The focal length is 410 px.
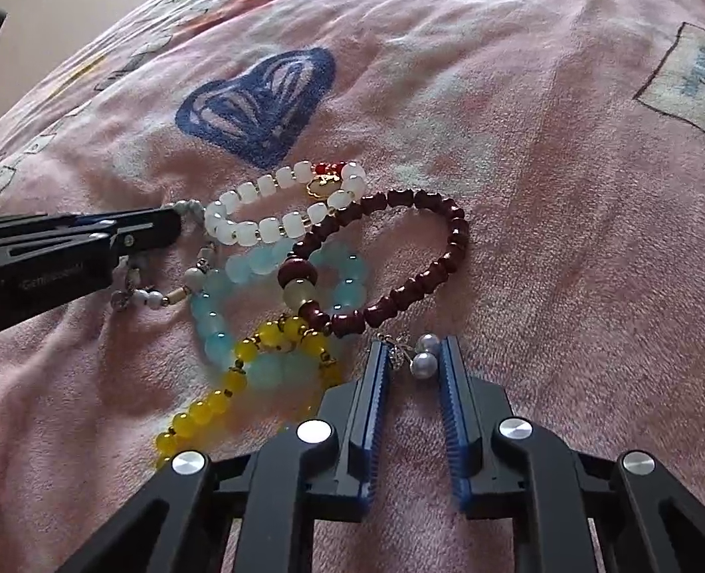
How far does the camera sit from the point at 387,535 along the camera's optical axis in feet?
0.32

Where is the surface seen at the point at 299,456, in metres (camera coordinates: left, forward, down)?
(0.011, 0.076, 0.034)

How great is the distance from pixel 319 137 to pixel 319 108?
0.083 feet

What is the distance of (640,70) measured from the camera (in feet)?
0.52

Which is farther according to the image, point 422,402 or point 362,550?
point 422,402

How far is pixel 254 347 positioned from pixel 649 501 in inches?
4.84

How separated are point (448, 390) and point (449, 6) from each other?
0.951 feet

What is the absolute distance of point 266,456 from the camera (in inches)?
3.00

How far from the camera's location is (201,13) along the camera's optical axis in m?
0.43

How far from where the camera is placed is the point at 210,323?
15.4 cm

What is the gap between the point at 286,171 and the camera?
192 mm

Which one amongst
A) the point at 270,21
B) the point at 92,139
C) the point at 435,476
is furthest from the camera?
the point at 270,21

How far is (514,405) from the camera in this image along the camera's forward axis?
107 mm

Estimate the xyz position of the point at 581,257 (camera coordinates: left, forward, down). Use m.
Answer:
(-0.076, 0.120, -0.009)

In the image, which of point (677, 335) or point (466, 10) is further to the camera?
point (466, 10)

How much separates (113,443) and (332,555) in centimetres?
9.3

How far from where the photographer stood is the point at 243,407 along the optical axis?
130mm

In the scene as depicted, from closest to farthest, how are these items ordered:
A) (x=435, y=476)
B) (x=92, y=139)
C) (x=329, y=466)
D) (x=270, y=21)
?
(x=329, y=466), (x=435, y=476), (x=92, y=139), (x=270, y=21)

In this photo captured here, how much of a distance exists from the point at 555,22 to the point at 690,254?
0.619 feet

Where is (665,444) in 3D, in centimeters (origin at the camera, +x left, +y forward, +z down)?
(-8.4, 8.2, 4.7)

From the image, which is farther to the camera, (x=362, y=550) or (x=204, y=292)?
(x=204, y=292)

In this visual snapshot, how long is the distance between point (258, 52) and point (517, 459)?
0.32 m

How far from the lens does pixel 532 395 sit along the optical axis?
0.11 metres
